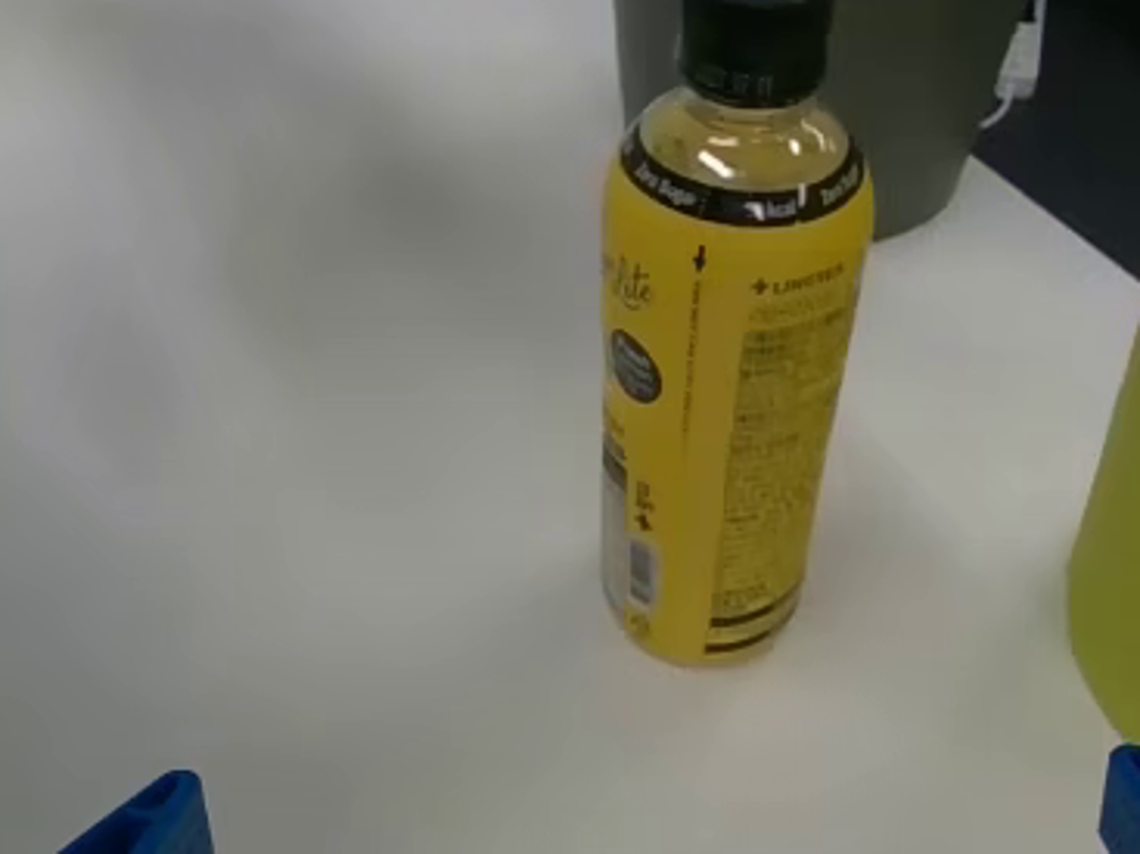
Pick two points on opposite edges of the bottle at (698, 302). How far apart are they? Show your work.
True size: about 5.8 cm
Edge pixels: (604, 302), (855, 302)
Size in pixels = 855 - 604 = 251 px
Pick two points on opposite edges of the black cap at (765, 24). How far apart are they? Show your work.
True size: about 2.9 cm
Edge pixels: (684, 24), (830, 24)
Size in pixels = 830 - 684 = 146 px
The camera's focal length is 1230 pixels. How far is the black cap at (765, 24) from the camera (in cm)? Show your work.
Distance from the camera = focal length * true size / size in pixels = 1230 * 2.9 / 146 = 24.4 cm
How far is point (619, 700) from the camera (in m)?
0.365
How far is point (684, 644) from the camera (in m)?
0.361
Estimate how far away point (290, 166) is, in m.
0.545
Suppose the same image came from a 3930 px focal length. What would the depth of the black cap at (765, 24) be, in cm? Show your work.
Distance from the camera = focal length * true size / size in pixels = 3930 * 2.9 / 146 = 78.1 cm
